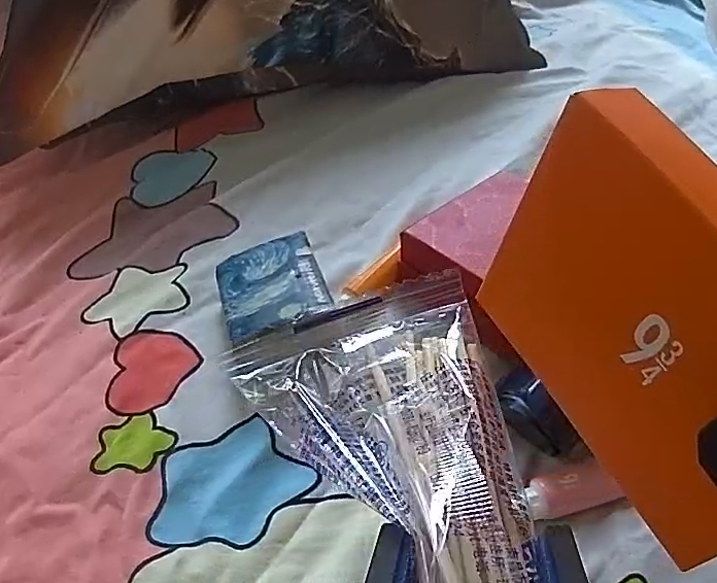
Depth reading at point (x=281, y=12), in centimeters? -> 37.6 cm or so.
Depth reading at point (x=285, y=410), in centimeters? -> 13.8 cm or so.
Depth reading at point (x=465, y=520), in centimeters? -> 10.5 cm or so.
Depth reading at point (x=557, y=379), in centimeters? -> 15.3 cm or so.
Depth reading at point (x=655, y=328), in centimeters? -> 12.4 cm or so.
